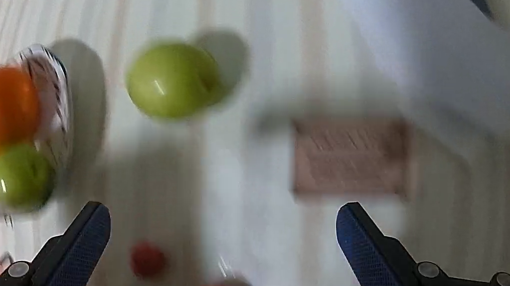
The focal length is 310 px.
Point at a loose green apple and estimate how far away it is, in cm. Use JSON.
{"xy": [172, 79], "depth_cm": 17.0}
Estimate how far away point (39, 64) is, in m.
0.252
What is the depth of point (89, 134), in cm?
23.9
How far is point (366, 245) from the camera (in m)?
0.084
